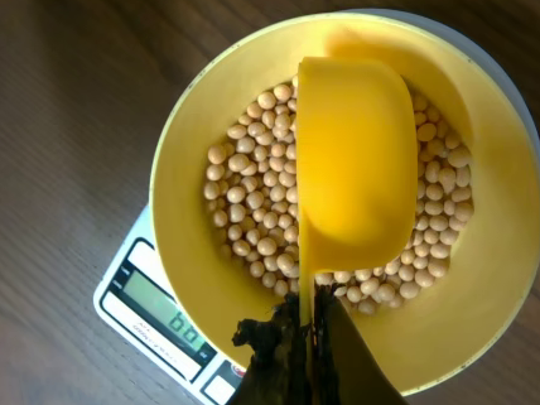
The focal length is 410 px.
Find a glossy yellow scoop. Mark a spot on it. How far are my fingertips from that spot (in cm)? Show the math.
Where the fingertips would meet: pixel (296, 338), depth ≈ 9.5 cm
Glossy yellow scoop: pixel (356, 128), depth ≈ 10.1 cm
Forward = object depth − fingertip depth = 10.1 − 9.5 = 0.6 cm
Right of the fingertips ≈ 1.5 cm
Down from the fingertips ≈ -5.0 cm
Total distance = √(forward² + right² + down²) = √(0.6² + 1.5² + (-5.0)²) = 5.3 cm
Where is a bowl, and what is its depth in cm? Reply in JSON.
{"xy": [425, 337], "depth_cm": 14.1}
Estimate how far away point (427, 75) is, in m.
0.133
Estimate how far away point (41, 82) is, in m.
0.227
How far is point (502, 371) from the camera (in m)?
0.204
